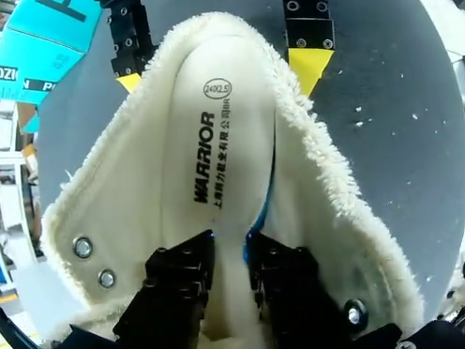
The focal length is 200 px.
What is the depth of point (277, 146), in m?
0.10
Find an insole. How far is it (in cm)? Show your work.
Pixel: (217, 171)
Edges: (162, 180), (267, 191)
Size in the image = √((267 - 162)² + (191 - 180)²) = 106 px
True size ≈ 5.9 cm
Depth = focal length × true size / size in the image = 200 × 5.9 / 106 = 11.1 cm
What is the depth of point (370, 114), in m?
0.10
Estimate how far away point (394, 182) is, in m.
0.09
